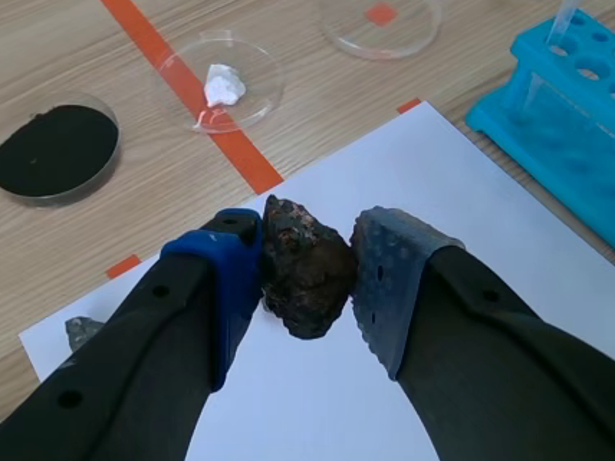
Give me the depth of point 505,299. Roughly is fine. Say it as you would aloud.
Ten centimetres
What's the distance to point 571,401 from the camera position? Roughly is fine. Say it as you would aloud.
Eight centimetres
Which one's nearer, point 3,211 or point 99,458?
Point 99,458
